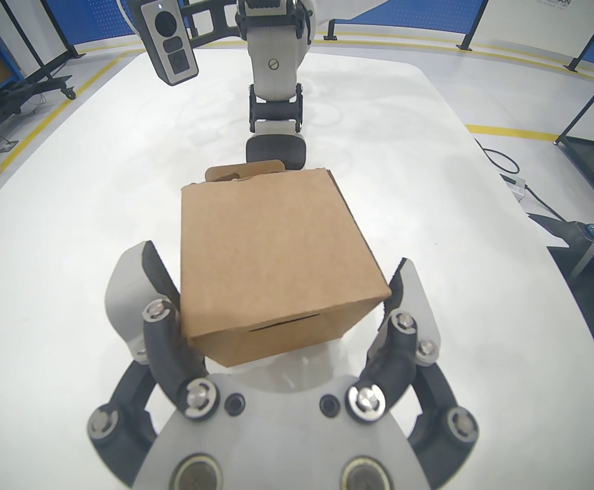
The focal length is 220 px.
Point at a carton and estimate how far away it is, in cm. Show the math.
Position in the image: (274, 251)
Edges: (181, 279), (371, 252)
Apparent size = √((371 − 181)² + (279 − 252)²) = 192 px
True size ≈ 8.0 cm
Depth = focal length × true size / apparent size = 220 × 8.0 / 192 = 9.2 cm
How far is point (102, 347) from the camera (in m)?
0.145
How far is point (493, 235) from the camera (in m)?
0.205
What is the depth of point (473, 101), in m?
1.511
